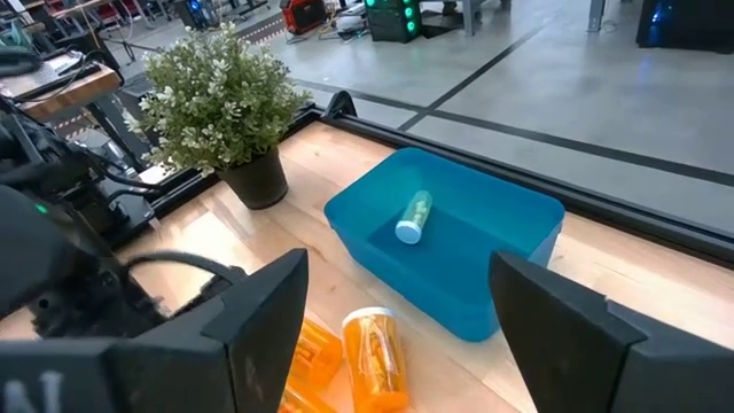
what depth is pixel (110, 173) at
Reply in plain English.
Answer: About 0.51 m from the camera.
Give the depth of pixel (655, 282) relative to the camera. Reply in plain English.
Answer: I'd say 0.29 m.
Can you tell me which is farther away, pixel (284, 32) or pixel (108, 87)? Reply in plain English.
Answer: That would be pixel (284, 32).
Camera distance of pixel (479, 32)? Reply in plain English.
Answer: It's roughly 3.07 m from the lens.
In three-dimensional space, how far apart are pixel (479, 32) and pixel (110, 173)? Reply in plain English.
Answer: My estimate is 3.19 m.
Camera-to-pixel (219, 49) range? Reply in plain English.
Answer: Looks like 0.39 m.
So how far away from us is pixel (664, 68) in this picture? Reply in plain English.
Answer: About 2.03 m from the camera.
